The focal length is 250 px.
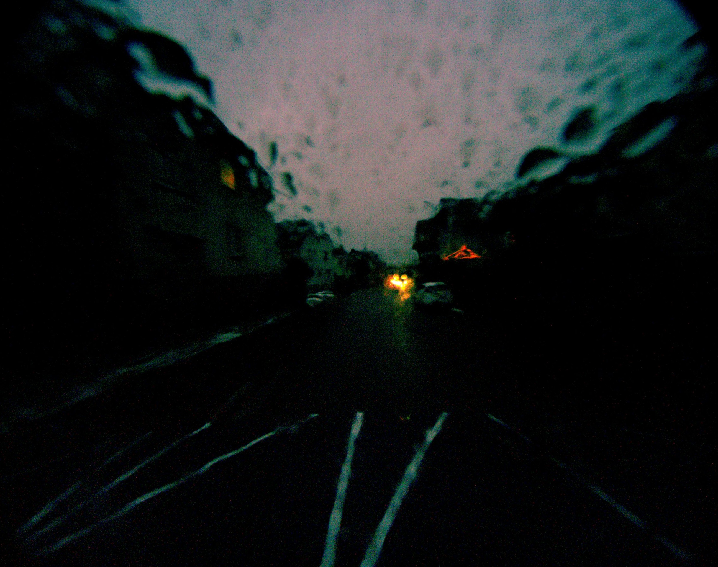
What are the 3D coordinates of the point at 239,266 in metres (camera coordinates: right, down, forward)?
(-5.76, -0.93, 12.01)

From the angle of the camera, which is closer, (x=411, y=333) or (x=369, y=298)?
(x=411, y=333)

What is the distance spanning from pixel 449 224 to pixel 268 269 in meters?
26.0

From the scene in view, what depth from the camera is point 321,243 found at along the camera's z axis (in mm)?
37092

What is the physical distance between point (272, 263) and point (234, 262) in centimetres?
546

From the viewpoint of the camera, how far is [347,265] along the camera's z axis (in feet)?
188

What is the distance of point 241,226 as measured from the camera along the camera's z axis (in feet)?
40.9

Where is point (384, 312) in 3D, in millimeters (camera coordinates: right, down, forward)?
(1377, 1498, 14448)

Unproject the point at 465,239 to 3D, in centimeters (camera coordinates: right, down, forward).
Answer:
(1217, -545, 2931)

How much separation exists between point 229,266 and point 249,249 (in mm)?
2479

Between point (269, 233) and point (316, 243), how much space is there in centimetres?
1939

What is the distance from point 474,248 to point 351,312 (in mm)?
21236

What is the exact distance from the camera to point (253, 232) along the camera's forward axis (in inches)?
549

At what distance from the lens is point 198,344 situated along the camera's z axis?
657cm

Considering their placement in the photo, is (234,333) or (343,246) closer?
(234,333)

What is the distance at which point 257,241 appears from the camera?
47.7ft

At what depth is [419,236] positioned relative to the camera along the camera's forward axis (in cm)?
4782

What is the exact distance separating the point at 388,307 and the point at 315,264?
20.6 m

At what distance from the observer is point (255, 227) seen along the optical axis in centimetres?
1421

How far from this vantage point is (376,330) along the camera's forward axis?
30.3ft

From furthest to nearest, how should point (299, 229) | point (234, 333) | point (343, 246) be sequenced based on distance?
point (343, 246) → point (299, 229) → point (234, 333)

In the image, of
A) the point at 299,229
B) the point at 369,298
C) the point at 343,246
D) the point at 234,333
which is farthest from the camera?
the point at 343,246
